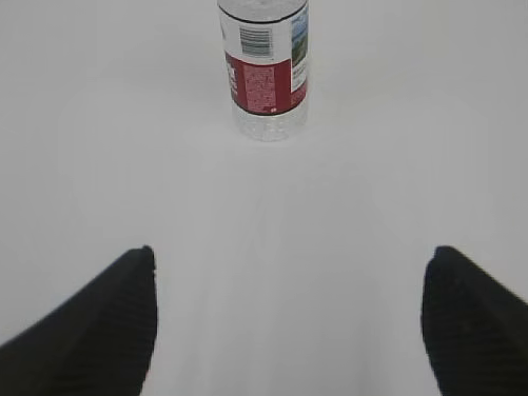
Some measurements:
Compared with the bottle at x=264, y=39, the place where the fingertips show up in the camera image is lower.
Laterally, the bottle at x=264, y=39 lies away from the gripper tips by 10 mm to the left.
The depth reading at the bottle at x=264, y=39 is 344 mm.
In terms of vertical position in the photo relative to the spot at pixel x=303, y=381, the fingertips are further up.
